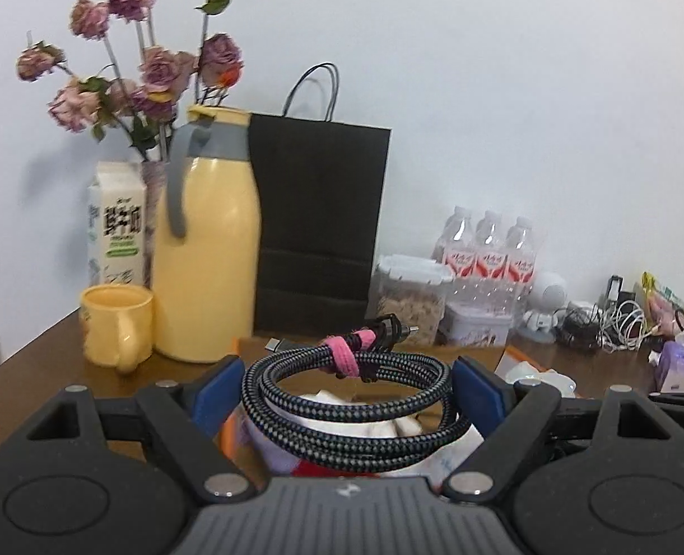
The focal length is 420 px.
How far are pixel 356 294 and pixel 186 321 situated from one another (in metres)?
0.266

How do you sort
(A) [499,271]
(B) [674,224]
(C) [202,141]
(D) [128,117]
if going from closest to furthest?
1. (C) [202,141]
2. (D) [128,117]
3. (A) [499,271]
4. (B) [674,224]

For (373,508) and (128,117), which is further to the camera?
(128,117)

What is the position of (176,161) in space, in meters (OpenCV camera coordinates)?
(-0.176, -0.121, 0.407)

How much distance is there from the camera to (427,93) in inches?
27.02

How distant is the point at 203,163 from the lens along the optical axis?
463 mm

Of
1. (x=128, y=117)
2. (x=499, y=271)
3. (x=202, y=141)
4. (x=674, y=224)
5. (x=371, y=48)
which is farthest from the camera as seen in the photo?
(x=674, y=224)

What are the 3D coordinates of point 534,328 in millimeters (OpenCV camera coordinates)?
(379, 104, 762)

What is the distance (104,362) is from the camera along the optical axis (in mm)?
437

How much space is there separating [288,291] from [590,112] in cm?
70.3

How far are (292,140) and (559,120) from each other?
532 mm

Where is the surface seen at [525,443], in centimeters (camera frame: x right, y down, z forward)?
(3.6, 3.3, 7.2)

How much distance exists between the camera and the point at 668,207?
0.771 m

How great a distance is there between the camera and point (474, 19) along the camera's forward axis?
2.137 ft

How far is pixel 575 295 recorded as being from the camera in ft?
2.649

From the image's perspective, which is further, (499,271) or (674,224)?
(674,224)

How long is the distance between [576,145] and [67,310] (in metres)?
1.099

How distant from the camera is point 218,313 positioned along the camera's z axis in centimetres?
49.8

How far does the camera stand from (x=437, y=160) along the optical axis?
2.355 ft

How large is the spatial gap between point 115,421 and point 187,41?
0.746m

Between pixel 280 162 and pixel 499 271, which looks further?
pixel 499 271

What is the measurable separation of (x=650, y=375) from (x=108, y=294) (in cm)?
88.7

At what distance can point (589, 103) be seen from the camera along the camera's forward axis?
0.704 m
